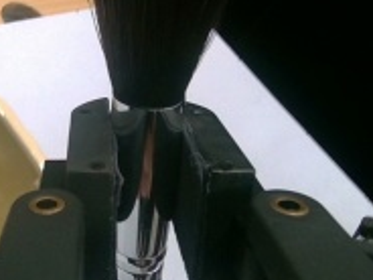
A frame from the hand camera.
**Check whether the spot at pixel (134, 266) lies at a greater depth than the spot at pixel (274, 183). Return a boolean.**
False

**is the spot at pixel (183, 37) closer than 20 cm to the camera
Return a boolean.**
True

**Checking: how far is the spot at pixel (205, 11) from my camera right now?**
The camera is 8.1 cm from the spot at pixel (205, 11).

